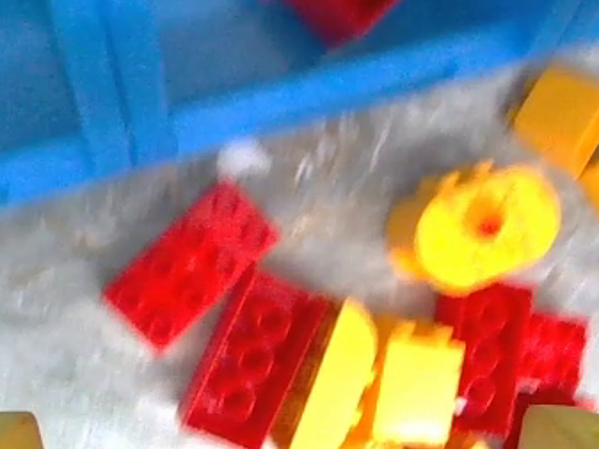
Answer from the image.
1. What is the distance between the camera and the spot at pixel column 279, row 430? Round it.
~27 cm
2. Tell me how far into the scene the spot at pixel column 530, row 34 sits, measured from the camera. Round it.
~24 cm
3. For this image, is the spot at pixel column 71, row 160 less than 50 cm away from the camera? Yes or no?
yes
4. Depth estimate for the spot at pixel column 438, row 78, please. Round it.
~24 cm
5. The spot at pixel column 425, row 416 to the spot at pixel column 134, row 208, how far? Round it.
~14 cm
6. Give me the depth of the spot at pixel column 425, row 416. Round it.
~27 cm
